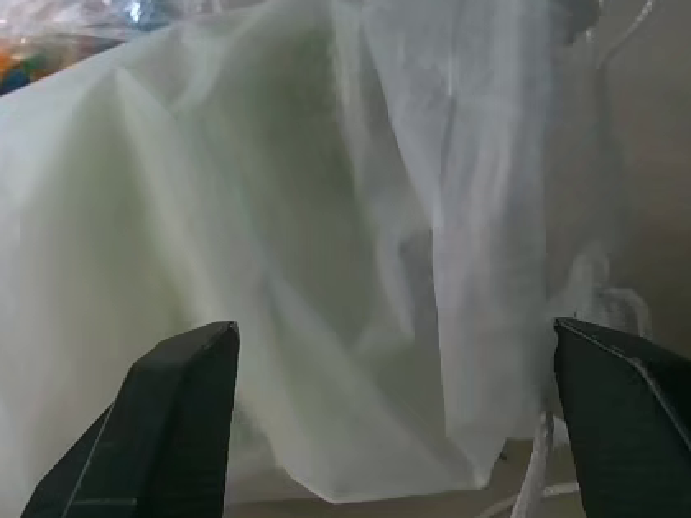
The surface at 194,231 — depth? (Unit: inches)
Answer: 5.5 in.
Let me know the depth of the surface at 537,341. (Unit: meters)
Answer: 0.098 m.
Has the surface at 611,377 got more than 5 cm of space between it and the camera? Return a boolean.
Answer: True
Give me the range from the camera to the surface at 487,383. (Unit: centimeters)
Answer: 9.9 cm.
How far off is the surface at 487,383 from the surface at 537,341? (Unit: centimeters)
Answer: 1.0 cm.
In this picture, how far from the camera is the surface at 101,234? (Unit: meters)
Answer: 0.151 m.
